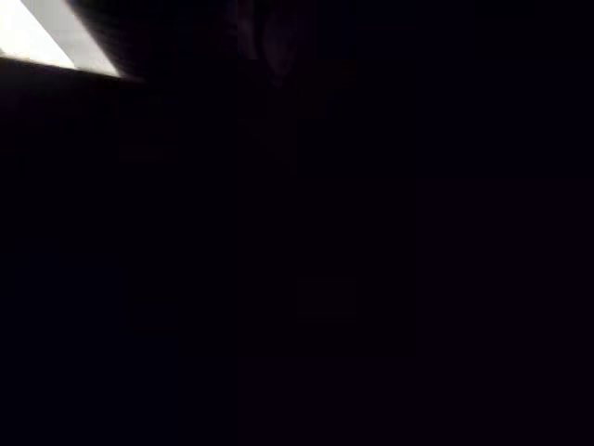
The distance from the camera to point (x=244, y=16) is 0.096 m.
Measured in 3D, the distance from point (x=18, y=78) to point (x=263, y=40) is 0.065 m.
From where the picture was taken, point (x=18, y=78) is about 0.069 m away.
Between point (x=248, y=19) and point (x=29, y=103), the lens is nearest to point (x=29, y=103).
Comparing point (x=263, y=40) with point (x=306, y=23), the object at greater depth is point (x=263, y=40).
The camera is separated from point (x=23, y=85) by 0.069 m.
